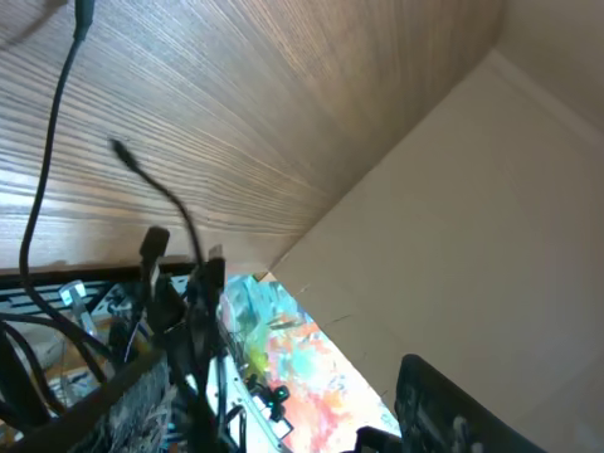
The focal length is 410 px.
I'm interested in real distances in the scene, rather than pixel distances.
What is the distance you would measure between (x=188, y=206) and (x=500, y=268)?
73.1 centimetres

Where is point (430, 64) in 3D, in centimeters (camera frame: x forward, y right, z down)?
(76.2, 23.8, -30.0)

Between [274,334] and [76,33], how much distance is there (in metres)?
2.531

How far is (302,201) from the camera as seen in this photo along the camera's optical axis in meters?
0.870

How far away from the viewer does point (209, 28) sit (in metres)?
0.345

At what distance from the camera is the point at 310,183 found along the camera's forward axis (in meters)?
0.811

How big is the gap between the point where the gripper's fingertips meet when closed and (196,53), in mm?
333

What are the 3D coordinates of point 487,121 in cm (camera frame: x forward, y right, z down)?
(96.3, 43.3, -24.5)

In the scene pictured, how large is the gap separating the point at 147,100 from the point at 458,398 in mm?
359

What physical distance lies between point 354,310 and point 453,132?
1.633ft

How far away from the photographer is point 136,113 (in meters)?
0.360

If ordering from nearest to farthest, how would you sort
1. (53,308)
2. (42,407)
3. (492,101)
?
(42,407), (53,308), (492,101)

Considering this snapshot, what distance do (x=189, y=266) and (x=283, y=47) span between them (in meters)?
0.419

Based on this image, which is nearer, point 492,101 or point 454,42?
point 454,42

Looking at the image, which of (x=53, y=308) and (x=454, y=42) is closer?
(x=53, y=308)

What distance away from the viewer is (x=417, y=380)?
0.083 meters

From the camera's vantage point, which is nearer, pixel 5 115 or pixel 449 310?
pixel 5 115

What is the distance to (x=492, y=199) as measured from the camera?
95.2 cm

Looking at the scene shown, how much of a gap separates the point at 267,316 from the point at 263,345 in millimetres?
192

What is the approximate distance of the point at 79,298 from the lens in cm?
47.8

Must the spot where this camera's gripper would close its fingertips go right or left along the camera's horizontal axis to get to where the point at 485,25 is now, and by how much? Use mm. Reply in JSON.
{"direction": "right", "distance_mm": 358}

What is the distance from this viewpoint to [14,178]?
321mm

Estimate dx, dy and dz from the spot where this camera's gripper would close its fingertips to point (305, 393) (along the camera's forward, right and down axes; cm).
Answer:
(249.4, 2.2, 102.7)

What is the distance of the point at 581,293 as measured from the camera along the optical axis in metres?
0.885

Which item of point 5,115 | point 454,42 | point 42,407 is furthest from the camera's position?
point 454,42

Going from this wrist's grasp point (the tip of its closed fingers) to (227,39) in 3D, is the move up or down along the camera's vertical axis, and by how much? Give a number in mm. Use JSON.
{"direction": "up", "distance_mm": 204}

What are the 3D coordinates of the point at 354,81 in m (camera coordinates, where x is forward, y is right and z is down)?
(0.601, 0.076, -0.213)
